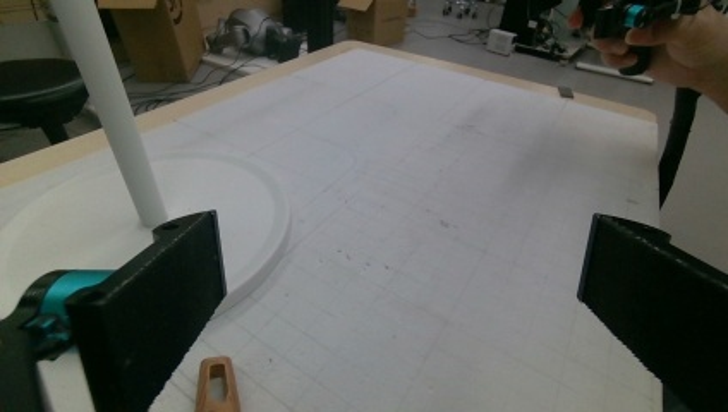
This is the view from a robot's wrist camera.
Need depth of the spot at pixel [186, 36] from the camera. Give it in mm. 2257 mm
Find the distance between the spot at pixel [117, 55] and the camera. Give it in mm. 2408 mm
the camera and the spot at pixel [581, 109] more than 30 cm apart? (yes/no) yes
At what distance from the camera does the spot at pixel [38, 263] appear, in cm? 24.7 cm
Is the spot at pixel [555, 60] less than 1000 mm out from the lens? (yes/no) no
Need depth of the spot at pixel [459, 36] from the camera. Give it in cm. 359.1 cm
